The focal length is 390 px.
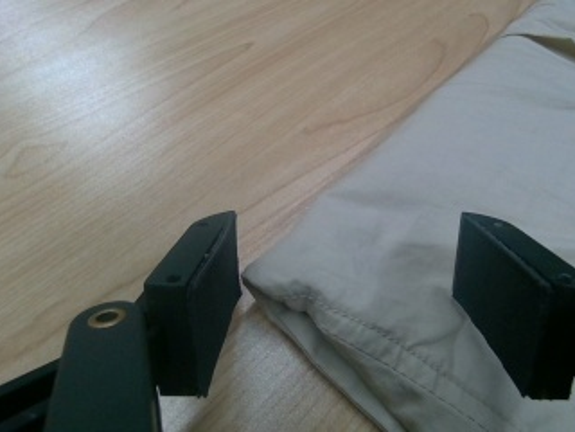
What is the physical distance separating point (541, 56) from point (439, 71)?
4.4 cm

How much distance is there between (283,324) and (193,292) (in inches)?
1.79

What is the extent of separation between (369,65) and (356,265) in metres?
0.119

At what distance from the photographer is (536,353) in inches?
2.44

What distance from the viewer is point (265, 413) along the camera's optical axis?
0.315ft

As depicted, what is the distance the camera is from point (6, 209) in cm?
12.7

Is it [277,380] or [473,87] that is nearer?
[277,380]

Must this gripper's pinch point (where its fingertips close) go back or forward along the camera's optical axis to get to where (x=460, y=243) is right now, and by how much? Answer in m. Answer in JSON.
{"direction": "back", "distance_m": 0.026}

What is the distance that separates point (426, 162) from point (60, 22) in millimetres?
178

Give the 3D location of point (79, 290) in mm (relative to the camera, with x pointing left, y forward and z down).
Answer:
(58, 113, 21)

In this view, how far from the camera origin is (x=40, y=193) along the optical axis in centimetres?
13.1

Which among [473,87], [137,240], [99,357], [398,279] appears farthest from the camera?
[473,87]

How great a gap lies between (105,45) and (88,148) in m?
0.063

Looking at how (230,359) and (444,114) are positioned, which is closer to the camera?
(230,359)

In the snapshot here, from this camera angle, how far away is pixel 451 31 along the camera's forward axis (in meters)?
0.197

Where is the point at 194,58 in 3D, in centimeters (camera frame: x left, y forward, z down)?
(4.1, 17.5, -7.0)

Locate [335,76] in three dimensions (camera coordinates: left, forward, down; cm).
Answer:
(-2.1, 17.2, -6.2)

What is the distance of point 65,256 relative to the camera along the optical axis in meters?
0.119

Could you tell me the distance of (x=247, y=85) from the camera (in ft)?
0.545

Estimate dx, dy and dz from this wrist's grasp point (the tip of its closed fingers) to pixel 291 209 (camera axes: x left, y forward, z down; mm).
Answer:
(15, 18, -10)

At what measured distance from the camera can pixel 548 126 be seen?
144 mm

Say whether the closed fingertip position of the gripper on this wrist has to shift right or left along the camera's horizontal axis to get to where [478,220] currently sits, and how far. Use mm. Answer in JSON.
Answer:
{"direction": "right", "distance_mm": 25}

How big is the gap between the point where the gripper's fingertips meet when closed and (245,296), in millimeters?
33

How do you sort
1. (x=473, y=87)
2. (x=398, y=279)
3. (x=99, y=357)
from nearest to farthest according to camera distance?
(x=99, y=357) → (x=398, y=279) → (x=473, y=87)

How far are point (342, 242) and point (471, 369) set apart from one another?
0.040 meters

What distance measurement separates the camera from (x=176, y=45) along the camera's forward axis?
0.180m
